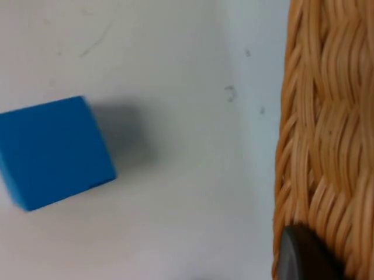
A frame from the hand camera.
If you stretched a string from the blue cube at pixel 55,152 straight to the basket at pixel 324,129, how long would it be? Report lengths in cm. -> 14.8 cm.
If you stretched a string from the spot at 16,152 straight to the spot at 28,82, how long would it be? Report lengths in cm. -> 7.1 cm.
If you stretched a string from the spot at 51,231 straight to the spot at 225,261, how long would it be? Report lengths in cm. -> 14.4 cm.
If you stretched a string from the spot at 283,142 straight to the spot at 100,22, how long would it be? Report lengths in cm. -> 20.9 cm.
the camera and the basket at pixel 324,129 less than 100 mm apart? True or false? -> True.
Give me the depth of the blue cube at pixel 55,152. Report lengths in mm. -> 190 mm.
